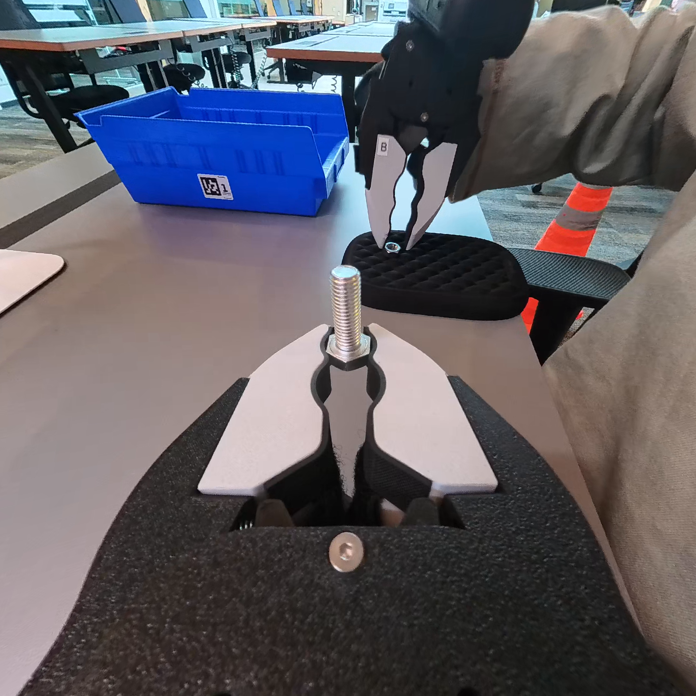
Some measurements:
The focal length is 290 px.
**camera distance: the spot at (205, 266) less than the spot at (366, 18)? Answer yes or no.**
Yes.

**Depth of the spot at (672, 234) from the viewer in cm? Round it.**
19 cm.

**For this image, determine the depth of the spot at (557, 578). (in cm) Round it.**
5 cm.

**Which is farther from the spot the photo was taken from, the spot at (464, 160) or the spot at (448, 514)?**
The spot at (464, 160).

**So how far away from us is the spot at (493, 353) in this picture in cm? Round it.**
24 cm.

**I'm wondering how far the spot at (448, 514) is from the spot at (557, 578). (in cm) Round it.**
2 cm.

